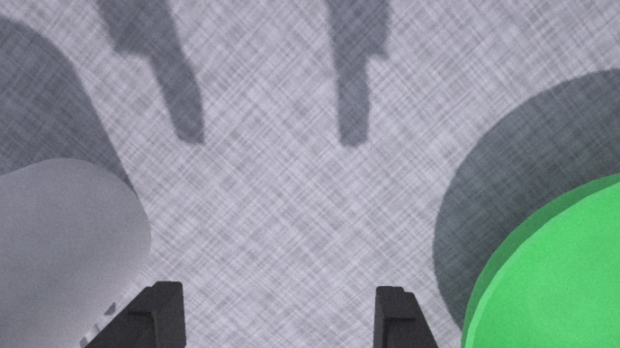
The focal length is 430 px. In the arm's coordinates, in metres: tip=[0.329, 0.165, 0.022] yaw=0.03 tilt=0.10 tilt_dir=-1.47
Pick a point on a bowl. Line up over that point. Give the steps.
Bowl: at (597, 307)
Where the gripper would land: (296, 220)
Error right in the image ≈ 0.155 m
Error up in the image ≈ -0.044 m
Image right, in the arm's axes = (cos(yaw), sin(yaw)) = (cos(0.03), sin(0.03)) = (1.000, 0.030)
Image up, in the arm's axes = (-sin(yaw), cos(yaw)) = (-0.030, 1.000)
Move = error right × image right + error up × image up = 0.155 × (1.000, 0.030) + (-0.044) × (-0.030, 1.000) = (0.156, -0.039) m
Target = tip + move = (0.329, 0.165) + (0.156, -0.039) = (0.485, 0.126) m
Length of the move = √(0.156² + (-0.039)²) = 0.161 m
Lined up to begin with (within 0.02 m)? 0.161 ≥ 0.02, so no
